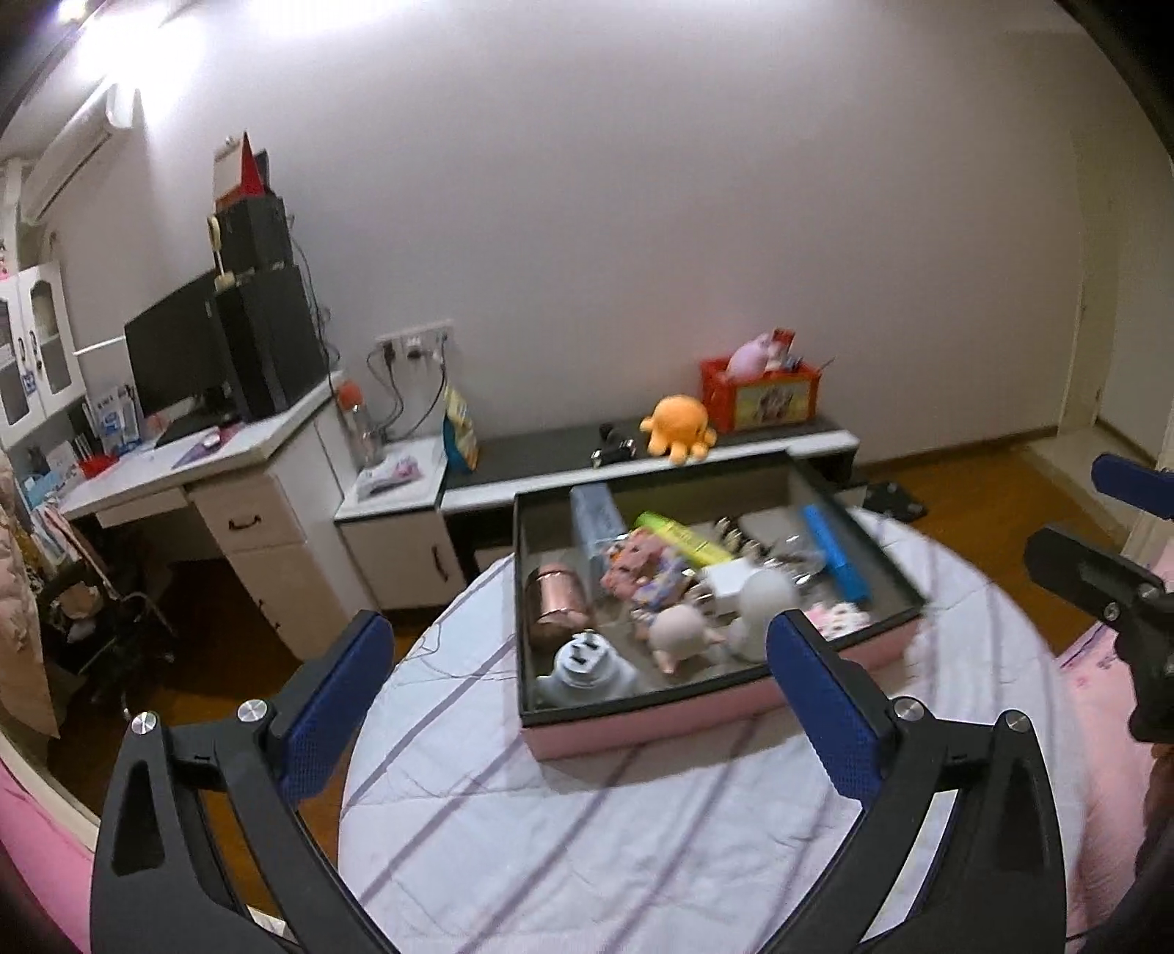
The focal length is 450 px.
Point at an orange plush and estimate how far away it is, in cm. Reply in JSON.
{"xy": [679, 428], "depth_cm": 113.7}
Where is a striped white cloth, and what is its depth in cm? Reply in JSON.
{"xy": [679, 846], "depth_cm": 18.5}
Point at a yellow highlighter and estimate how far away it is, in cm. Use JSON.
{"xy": [690, 541], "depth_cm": 38.9}
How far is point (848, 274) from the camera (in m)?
1.230
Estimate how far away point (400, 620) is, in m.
1.294
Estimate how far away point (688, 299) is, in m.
1.256
